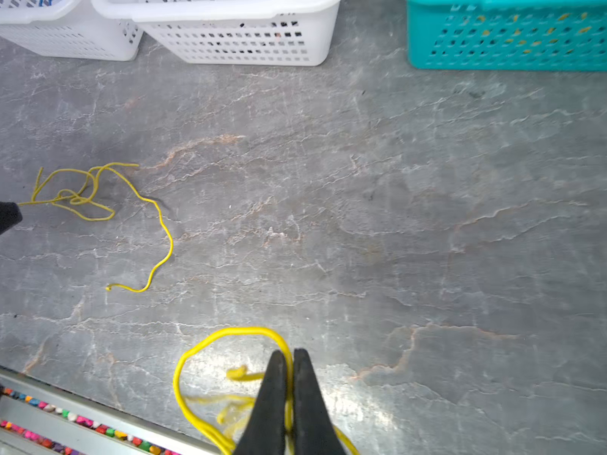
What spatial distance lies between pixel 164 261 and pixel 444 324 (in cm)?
28.8

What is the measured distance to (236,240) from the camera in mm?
275

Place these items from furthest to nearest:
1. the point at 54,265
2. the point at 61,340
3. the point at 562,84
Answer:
1. the point at 54,265
2. the point at 61,340
3. the point at 562,84

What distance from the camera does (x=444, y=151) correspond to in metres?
0.259

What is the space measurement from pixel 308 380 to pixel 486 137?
0.911 feet

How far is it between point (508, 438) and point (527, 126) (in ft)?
0.824

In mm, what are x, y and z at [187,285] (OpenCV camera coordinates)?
(-128, 59, 275)

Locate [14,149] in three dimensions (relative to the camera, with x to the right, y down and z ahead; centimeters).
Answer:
(-44.1, -11.1, 35.7)

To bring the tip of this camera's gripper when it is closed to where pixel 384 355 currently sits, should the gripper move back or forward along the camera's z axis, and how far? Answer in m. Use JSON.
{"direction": "forward", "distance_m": 0.139}

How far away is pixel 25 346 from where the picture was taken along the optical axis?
0.964 feet

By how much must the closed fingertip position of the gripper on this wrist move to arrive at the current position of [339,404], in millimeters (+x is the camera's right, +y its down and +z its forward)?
(38, 99, 138)

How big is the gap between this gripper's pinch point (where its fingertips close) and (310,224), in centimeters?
17.8

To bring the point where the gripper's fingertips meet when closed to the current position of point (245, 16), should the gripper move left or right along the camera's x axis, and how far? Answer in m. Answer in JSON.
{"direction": "left", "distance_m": 0.041}

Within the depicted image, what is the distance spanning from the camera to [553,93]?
25.4 cm

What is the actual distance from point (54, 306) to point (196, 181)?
0.228 metres

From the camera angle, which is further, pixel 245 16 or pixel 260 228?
pixel 260 228

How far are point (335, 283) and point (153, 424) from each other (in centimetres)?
23.1

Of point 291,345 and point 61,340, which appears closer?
point 291,345

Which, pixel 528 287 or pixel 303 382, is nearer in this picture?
pixel 303 382

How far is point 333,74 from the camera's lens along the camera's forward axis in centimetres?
29.3

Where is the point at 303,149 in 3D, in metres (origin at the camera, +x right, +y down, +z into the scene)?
(-0.001, -0.082, 0.282)

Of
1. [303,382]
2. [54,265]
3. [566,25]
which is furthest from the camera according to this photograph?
[54,265]

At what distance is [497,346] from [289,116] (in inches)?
11.20

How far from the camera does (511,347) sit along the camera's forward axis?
0.223m

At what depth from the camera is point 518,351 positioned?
8.74 inches

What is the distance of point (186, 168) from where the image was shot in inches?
11.90

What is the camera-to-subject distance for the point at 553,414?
0.695ft
